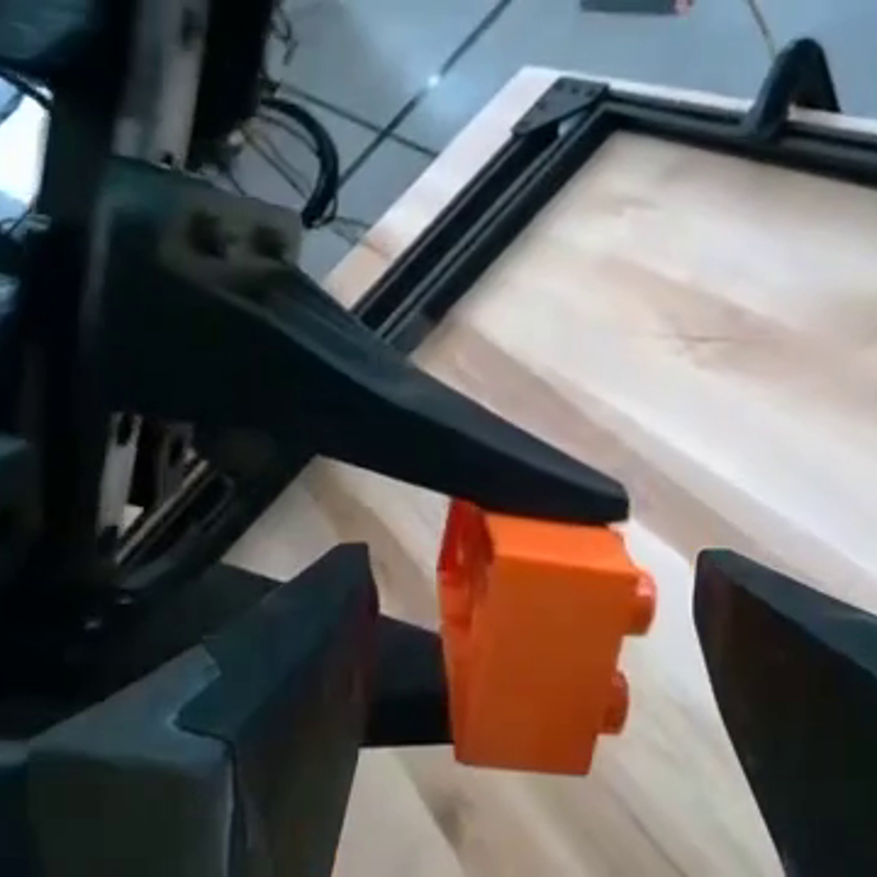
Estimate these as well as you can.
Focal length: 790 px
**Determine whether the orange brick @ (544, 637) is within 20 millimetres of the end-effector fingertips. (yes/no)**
yes

